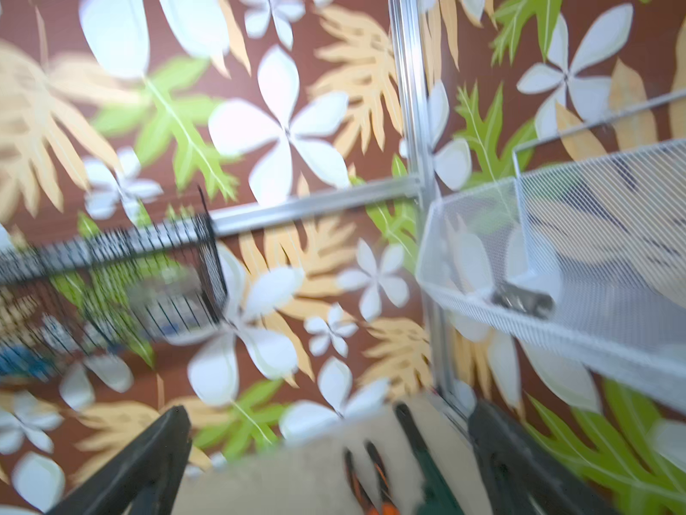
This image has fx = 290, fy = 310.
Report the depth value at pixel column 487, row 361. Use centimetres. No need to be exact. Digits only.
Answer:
50
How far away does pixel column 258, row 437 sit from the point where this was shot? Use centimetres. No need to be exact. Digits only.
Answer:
54
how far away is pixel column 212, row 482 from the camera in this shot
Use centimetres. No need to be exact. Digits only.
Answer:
47
